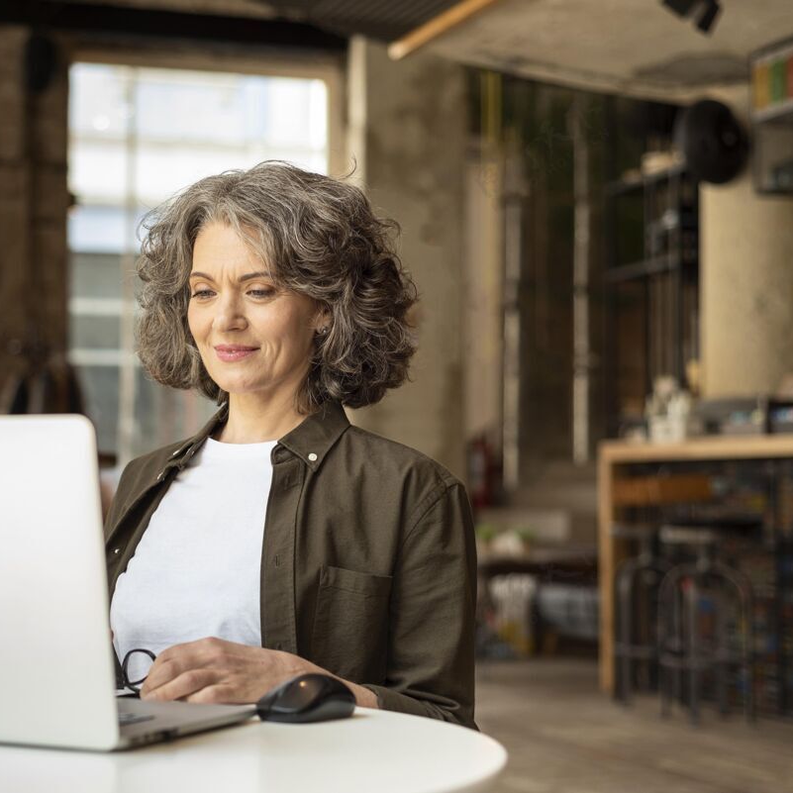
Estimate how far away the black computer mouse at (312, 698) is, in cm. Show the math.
Opposite edges: (255, 705), (355, 695)
Physical span ≈ 8.3 cm
Span in the image = √((355 − 255)² + (705 − 695)²) = 100 px
Focal length ≈ 1320 px
Depth = focal length × physical span ÷ span in the image = 1320 × 8.3 ÷ 100 = 109.6 cm
